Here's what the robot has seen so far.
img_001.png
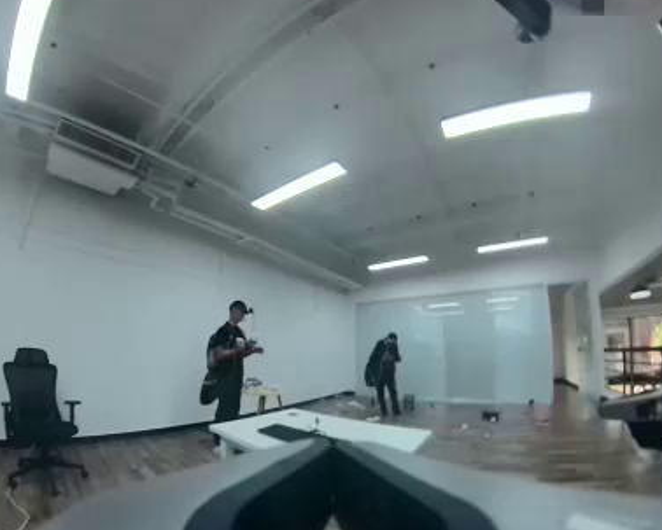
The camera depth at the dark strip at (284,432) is 1.02m.
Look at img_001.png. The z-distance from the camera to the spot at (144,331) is 2.70m.
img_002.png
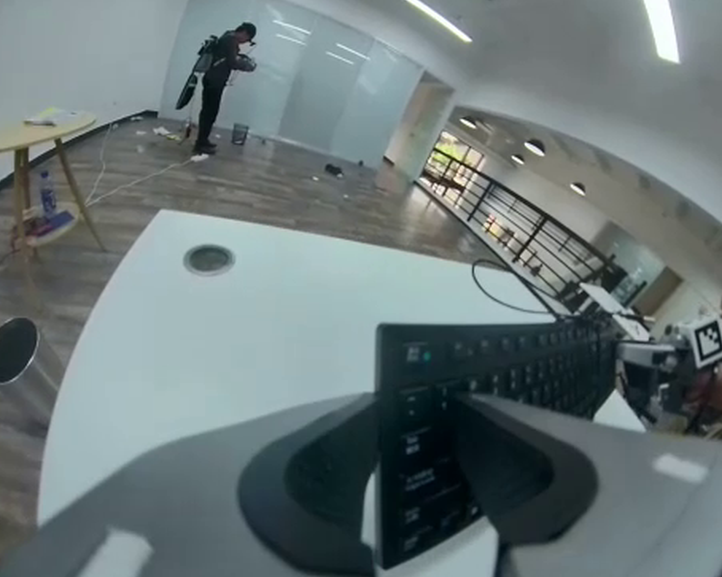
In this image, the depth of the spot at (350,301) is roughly 0.34m.
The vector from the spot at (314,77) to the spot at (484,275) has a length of 4.69m.
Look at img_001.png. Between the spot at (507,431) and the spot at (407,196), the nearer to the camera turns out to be the spot at (507,431).
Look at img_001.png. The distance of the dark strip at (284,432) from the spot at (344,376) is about 5.24m.
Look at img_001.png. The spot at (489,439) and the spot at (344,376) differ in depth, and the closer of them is the spot at (489,439).
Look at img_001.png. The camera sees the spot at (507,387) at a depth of 4.22m.
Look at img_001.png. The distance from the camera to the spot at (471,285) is 5.24m.
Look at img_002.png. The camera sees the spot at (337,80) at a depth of 3.48m.
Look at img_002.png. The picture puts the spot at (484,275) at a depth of 0.58m.
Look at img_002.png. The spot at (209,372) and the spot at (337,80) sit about 4.97m from each other.
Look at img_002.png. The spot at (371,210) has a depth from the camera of 2.79m.
